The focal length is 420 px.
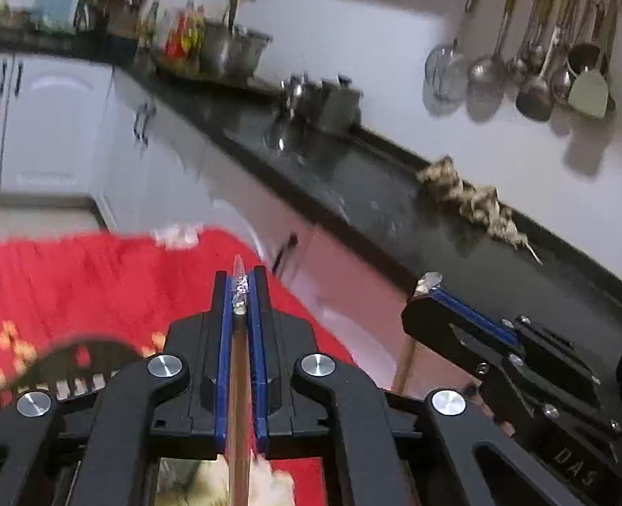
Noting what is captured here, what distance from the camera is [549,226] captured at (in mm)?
921

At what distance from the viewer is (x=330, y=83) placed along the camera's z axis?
1177 mm

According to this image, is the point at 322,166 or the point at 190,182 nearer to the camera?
the point at 322,166

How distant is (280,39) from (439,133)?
83.1 cm

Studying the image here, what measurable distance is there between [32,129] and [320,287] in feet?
4.378

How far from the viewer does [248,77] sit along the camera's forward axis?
1367 millimetres

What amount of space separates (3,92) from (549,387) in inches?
66.05

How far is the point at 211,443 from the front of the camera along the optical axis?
2.67 inches

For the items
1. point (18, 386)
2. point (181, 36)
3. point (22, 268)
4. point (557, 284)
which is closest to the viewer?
point (18, 386)

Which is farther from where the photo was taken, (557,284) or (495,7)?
(495,7)

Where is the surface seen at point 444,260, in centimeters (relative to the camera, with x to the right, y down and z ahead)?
(20.5, 1.7, 61.7)

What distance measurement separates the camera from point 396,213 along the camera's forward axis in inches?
29.34

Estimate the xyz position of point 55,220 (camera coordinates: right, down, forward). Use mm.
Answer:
(-1054, -110, 1507)

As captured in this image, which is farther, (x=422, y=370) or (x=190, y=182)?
(x=190, y=182)

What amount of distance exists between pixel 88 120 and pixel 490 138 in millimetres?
1444

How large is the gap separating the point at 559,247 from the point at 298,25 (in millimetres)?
1222

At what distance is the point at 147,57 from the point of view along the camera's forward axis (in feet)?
4.788

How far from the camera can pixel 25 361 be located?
35.5 centimetres

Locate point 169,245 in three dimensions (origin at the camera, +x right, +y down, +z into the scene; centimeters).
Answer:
(-23.5, -0.9, 67.2)

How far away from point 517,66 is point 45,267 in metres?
1.077

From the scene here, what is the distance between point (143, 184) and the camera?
1.218m

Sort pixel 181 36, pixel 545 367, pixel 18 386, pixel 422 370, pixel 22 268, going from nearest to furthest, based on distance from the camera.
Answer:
pixel 545 367
pixel 18 386
pixel 22 268
pixel 422 370
pixel 181 36

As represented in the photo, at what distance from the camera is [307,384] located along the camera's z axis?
80 mm
